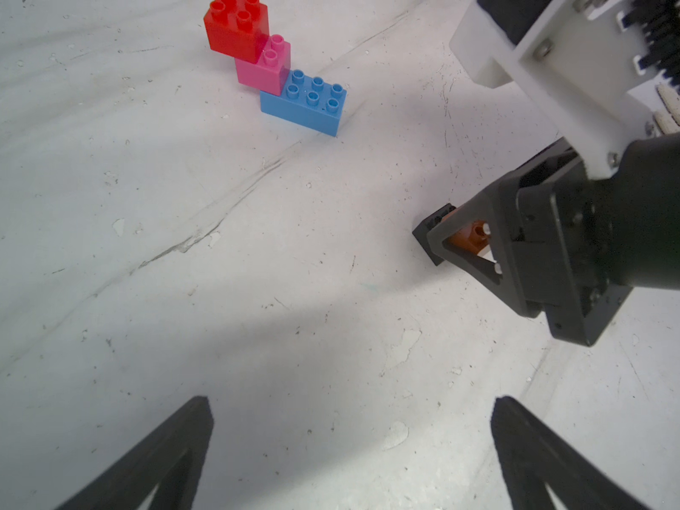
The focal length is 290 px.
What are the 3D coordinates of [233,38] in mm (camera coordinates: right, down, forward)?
(-69, -132, 189)

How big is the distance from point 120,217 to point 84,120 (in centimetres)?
7.8

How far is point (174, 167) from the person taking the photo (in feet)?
0.68

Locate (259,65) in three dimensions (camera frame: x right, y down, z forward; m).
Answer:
(-0.056, -0.124, 0.202)

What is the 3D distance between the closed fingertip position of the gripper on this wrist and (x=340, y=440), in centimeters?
8.7

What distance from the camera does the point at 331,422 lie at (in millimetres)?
169

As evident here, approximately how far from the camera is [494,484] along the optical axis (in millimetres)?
172

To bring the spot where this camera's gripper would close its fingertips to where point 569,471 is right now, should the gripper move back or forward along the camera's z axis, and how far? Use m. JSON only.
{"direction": "back", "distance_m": 0.033}

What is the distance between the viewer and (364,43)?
29.1cm

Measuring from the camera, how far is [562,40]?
10.9 centimetres

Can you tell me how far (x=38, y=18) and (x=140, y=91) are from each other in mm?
96

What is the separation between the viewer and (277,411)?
16.6 cm

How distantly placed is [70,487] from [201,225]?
136mm

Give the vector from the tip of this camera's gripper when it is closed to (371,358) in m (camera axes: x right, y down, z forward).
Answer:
(0.015, 0.013, 0.089)

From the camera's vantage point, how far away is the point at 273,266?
0.19 meters

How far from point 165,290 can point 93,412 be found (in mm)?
63

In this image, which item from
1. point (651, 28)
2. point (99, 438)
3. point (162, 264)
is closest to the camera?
point (651, 28)

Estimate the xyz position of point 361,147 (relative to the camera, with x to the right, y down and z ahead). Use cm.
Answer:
(1.9, -8.6, 24.3)

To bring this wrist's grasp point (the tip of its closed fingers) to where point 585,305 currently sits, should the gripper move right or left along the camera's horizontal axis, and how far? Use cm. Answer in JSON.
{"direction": "right", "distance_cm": 9.7}

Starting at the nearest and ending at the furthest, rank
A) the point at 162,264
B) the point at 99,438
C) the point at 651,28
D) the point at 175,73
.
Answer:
the point at 651,28
the point at 99,438
the point at 162,264
the point at 175,73

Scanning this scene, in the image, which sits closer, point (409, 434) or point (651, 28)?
point (651, 28)

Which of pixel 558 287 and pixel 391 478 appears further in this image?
pixel 391 478

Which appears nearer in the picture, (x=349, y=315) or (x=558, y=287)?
(x=558, y=287)

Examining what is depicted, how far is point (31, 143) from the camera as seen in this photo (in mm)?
194

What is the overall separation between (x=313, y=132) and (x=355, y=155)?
1.52 inches

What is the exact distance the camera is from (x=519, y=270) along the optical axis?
126 mm

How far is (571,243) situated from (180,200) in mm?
220
